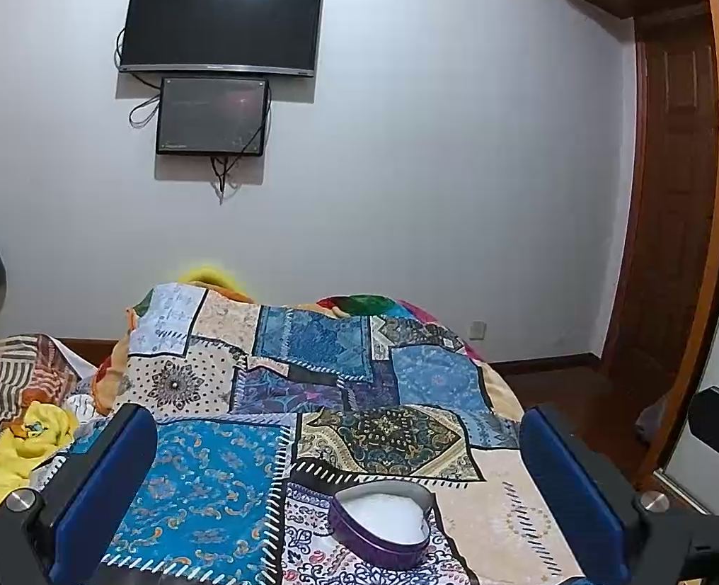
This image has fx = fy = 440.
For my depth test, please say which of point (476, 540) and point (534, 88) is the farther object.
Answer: Point (534, 88).
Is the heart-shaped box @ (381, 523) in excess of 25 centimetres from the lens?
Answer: Yep.
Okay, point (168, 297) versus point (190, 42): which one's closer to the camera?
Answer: Point (168, 297).
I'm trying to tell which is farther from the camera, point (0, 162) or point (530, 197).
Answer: Point (530, 197).
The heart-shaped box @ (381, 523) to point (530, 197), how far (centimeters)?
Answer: Roughly 183.5 centimetres.
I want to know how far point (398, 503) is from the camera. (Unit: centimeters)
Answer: Roughly 39.0 centimetres.
